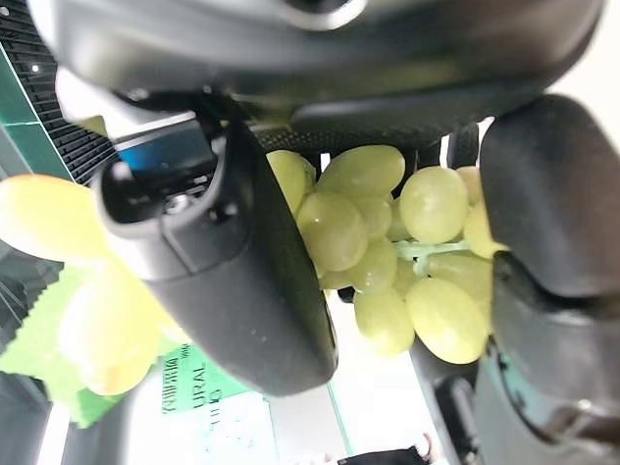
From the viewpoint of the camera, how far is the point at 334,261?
0.092 metres

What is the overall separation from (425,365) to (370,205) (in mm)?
90

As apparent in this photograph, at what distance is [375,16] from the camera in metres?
0.039

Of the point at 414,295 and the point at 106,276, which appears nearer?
the point at 106,276

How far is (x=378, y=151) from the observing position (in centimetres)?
9.5

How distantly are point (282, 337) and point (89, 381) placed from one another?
2.01 inches

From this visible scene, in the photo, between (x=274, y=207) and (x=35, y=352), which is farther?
(x=35, y=352)

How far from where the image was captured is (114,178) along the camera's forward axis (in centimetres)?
5.8

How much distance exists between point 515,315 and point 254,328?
0.191 feet

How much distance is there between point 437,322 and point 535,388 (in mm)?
40

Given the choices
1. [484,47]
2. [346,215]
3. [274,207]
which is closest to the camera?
[484,47]

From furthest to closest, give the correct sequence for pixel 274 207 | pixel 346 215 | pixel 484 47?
pixel 346 215
pixel 274 207
pixel 484 47

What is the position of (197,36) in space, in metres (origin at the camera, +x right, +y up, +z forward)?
(-0.015, 0.026, 0.040)

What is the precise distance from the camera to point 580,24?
1.63 inches

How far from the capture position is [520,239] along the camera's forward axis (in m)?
0.061

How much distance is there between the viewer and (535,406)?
0.063m

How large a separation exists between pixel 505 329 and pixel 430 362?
8.3 cm

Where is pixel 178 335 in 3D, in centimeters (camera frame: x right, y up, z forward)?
(-3.9, -3.0, 8.6)

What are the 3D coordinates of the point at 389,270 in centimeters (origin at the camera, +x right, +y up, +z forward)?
(2.9, -1.4, 10.6)

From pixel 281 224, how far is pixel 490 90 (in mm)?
46

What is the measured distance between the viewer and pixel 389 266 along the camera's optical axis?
0.106 meters

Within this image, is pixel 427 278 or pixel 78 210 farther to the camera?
pixel 427 278

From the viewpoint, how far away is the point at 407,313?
11.2cm
